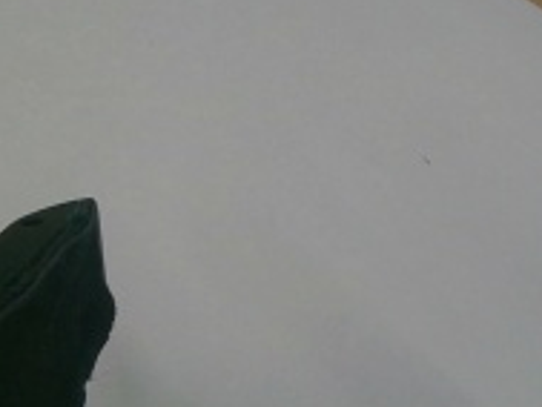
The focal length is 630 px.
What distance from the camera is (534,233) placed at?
0.797 feet

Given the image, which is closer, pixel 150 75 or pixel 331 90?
pixel 150 75

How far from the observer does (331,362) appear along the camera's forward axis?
176 millimetres

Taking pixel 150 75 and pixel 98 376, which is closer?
pixel 98 376

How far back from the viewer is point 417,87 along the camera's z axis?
29.4 centimetres

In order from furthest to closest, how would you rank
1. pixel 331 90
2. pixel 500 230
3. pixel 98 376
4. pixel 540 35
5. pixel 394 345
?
pixel 540 35 → pixel 331 90 → pixel 500 230 → pixel 394 345 → pixel 98 376

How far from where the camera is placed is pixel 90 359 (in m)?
0.09

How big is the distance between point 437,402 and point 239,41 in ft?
0.57

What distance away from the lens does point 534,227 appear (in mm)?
245

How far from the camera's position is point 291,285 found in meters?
0.19

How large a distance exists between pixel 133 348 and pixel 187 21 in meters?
0.16

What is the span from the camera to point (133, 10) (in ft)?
0.88

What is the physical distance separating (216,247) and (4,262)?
0.12 meters

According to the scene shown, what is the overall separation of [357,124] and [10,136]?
13.2 cm

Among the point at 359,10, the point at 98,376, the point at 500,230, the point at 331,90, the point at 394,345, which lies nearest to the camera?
the point at 98,376

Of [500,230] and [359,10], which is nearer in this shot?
[500,230]

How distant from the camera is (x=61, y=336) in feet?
0.26

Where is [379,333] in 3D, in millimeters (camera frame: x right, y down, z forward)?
(33, 39, 187)

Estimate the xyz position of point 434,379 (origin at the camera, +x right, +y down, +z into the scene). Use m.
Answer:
(0.048, 0.052, 0.182)

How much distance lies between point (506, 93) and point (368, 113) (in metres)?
0.10

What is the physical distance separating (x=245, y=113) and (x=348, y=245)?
6.9 cm

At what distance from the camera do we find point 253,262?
19.2 centimetres

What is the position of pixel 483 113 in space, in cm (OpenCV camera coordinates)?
(10.3, -4.4, 29.5)
